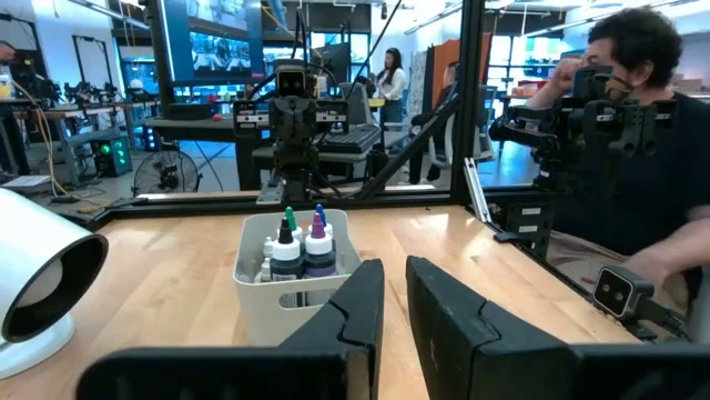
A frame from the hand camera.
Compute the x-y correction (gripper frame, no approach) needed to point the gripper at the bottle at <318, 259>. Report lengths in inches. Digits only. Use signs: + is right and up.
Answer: [-2.0, -5.0]
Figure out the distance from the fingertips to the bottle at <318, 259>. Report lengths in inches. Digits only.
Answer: 10.9
